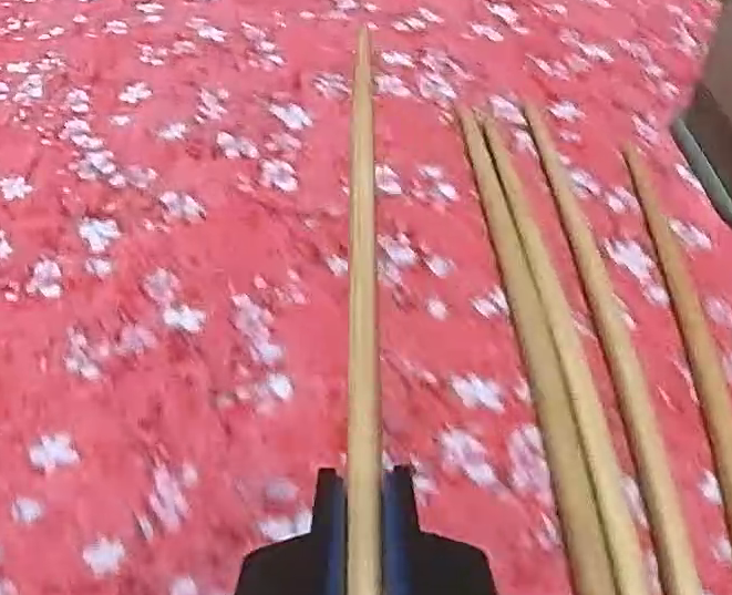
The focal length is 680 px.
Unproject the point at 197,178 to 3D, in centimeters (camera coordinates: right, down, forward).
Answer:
(-4.9, -3.5, 19.1)

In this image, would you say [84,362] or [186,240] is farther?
[186,240]

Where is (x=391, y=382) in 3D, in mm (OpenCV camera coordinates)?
(6, 19, 150)

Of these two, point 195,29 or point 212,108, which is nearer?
point 212,108

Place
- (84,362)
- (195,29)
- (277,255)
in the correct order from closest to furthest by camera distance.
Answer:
(84,362) < (277,255) < (195,29)

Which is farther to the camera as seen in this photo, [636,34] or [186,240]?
[636,34]

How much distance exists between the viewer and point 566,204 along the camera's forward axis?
18.6 centimetres

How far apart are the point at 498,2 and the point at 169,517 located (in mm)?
239

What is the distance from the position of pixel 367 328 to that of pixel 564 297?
0.172 feet

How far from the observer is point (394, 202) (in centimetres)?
18.6

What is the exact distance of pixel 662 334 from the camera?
161 mm

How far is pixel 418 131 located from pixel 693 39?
15.2 centimetres

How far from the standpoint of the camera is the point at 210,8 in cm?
25.8

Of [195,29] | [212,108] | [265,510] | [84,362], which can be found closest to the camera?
[265,510]

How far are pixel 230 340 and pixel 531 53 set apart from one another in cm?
16.3

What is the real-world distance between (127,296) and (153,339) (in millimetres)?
16

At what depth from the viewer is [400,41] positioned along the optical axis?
24.2cm

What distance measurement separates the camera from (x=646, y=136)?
214mm

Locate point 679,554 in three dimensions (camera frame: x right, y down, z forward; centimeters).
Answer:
(6.4, 5.2, 12.2)

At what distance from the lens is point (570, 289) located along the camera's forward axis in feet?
0.557

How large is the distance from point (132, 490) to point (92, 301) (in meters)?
0.054

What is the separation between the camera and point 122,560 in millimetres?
121

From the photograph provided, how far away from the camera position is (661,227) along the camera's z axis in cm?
18.2
